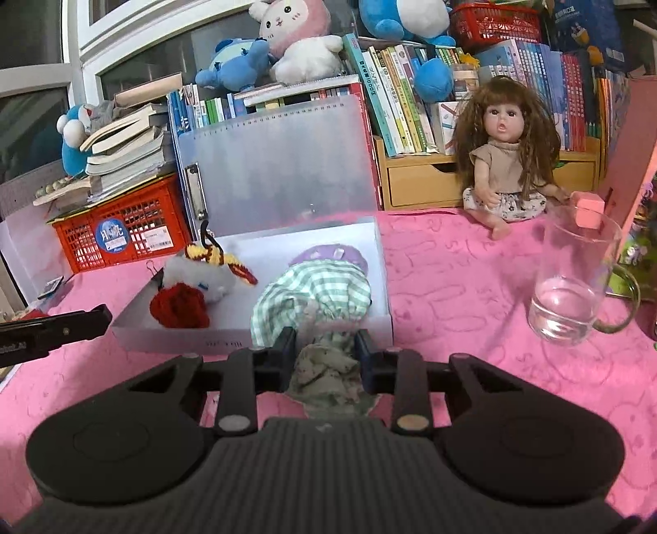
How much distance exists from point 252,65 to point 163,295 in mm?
440

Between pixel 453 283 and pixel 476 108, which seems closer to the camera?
pixel 453 283

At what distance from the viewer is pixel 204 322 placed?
30.2cm

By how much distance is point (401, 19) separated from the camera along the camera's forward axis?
1.365 feet

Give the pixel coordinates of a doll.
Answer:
(509, 156)

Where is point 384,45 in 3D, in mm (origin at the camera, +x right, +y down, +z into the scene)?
(114, -406, 464)

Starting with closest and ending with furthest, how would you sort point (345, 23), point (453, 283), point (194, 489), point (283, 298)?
1. point (194, 489)
2. point (283, 298)
3. point (453, 283)
4. point (345, 23)

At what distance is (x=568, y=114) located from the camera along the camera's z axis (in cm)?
44.5

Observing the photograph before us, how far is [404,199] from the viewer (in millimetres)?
519

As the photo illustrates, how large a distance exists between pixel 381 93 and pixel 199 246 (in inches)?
16.50

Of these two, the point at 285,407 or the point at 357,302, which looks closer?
the point at 357,302

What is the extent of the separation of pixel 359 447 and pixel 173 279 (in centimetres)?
33.0

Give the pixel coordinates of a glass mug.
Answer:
[572, 283]

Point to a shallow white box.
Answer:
[376,246]

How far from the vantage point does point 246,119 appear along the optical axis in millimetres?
464

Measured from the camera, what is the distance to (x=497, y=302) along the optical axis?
26.7cm

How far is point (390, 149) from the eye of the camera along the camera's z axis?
0.526 meters

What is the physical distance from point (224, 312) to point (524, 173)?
474 millimetres

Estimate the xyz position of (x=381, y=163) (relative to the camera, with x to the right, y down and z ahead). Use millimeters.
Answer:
(97, -167, 501)

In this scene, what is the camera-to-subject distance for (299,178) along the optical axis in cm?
50.2
